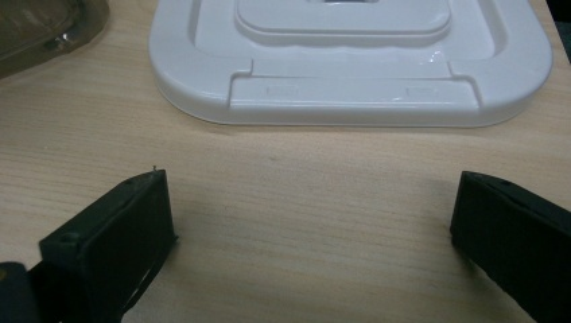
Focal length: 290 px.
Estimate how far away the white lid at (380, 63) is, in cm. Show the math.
True size ≈ 15.5 cm
Edge pixels: (152, 63), (551, 63)
Size in pixels = 551 - 152 = 399 px
Distance = focal length · true size / size in pixels = 290 · 15.5 / 399 = 11.3 cm
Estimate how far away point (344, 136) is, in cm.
11.3
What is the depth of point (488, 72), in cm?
11.2
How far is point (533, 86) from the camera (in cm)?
10.8
